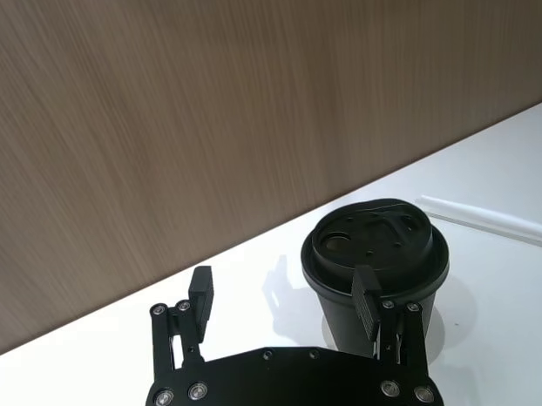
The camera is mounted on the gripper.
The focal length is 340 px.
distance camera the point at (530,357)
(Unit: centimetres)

22.9 cm

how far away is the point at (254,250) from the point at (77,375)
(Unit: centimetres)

20.7 cm

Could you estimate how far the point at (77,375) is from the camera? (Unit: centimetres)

30.0 cm

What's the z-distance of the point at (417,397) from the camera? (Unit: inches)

4.2 in

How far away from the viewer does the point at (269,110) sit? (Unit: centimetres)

37.4 cm

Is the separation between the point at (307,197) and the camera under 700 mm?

yes

